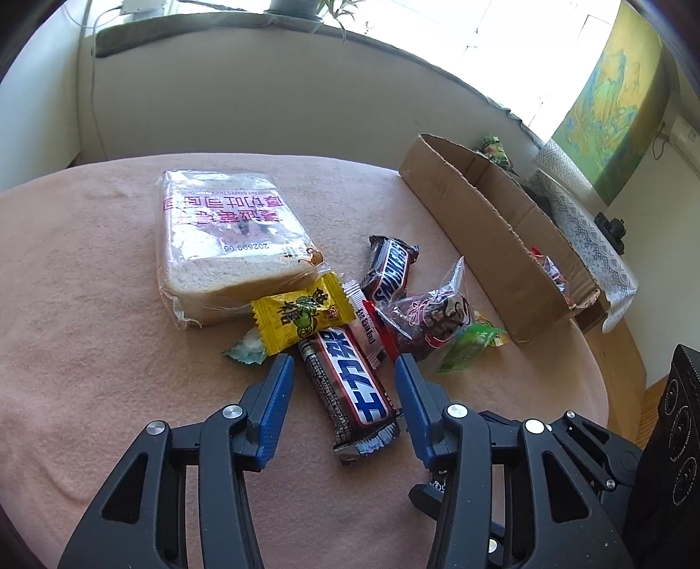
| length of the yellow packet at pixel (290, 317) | 4.6 cm |
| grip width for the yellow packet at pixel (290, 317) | 2.3 cm |
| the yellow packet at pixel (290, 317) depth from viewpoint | 12.6 cm |
